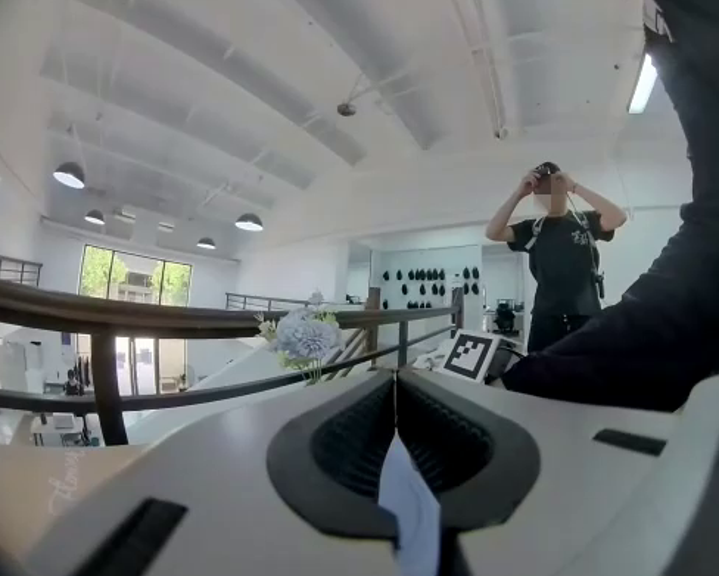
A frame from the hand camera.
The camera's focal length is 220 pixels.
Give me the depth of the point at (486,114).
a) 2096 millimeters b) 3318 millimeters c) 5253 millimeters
a

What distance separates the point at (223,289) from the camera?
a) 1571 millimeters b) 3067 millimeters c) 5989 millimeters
c

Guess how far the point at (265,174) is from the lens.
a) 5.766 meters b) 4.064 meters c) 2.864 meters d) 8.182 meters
b

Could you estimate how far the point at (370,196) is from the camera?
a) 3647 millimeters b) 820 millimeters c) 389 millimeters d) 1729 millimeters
a

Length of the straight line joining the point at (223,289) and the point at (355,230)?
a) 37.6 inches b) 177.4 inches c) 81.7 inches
b

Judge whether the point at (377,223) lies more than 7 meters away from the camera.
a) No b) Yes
a

